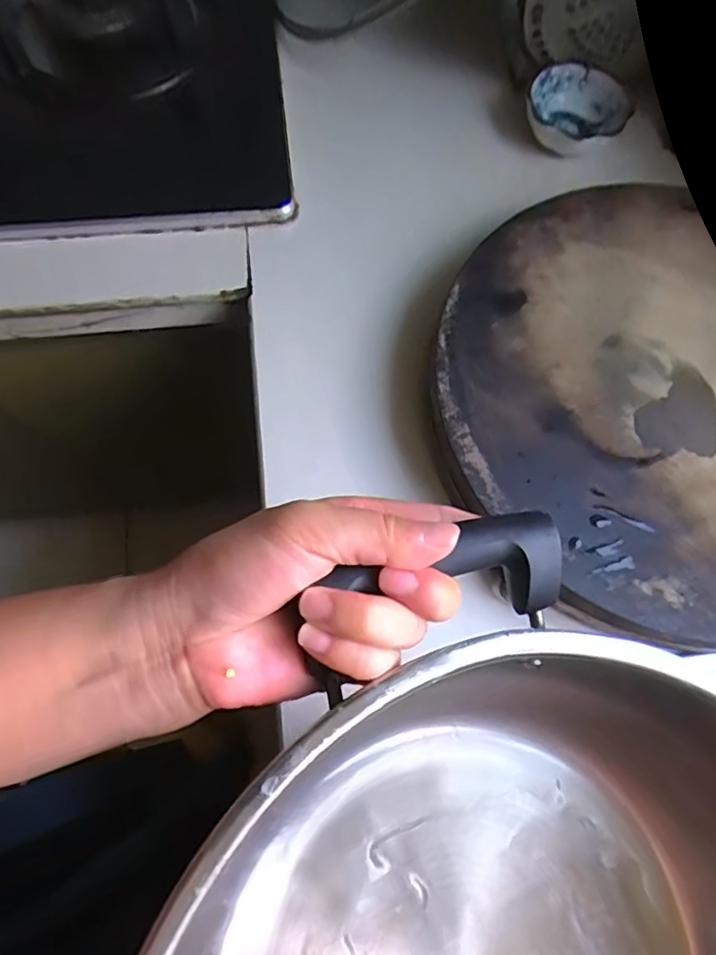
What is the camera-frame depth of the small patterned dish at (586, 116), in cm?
57.3
